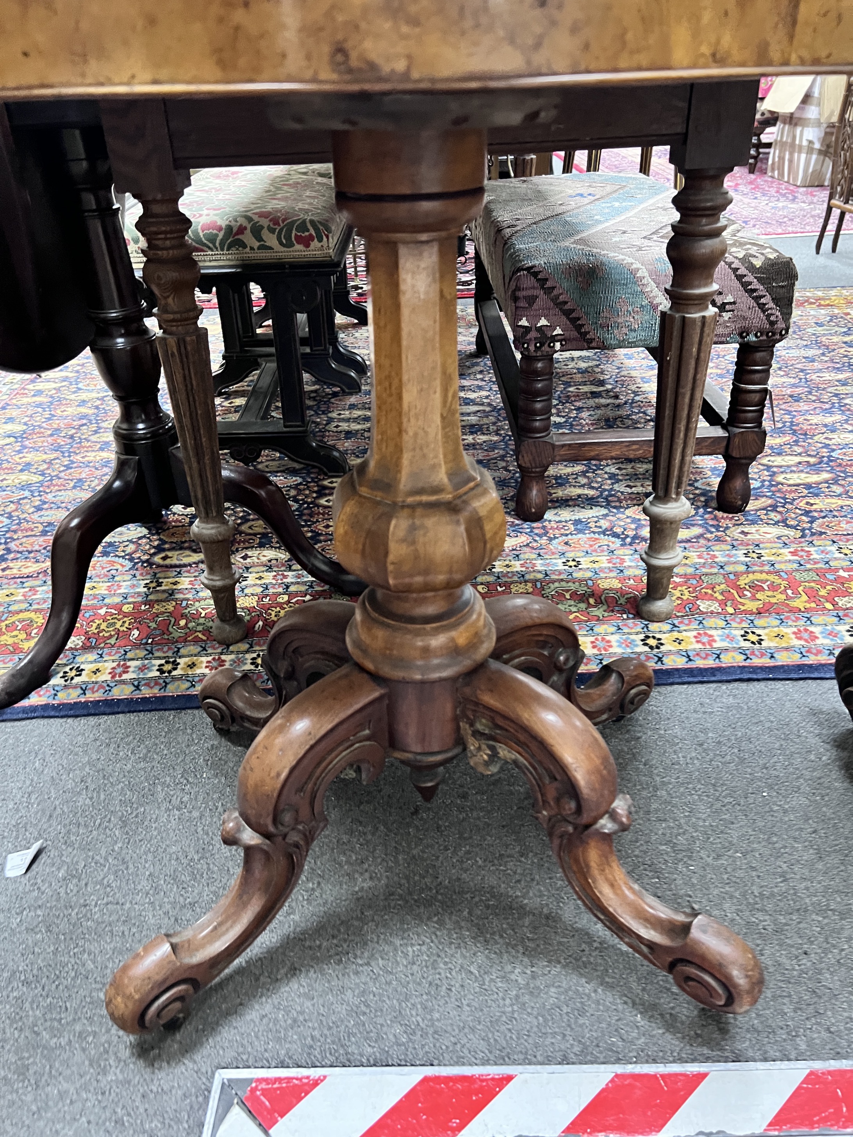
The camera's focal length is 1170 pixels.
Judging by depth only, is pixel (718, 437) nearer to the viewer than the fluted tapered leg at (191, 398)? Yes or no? No.
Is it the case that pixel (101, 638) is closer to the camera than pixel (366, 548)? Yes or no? No.
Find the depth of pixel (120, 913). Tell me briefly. The camera is 1.13 meters from pixel (120, 913).
